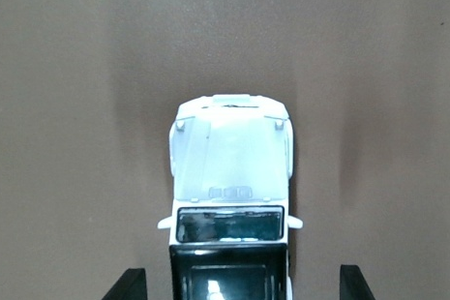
What does the arm have to do, in the gripper's frame, to bring its fingertips to the white jeep toy located at column 232, row 221 (centimetres)?
Answer: left by 0.3 centimeters / up by 3.2 centimeters / back by 1.8 centimeters
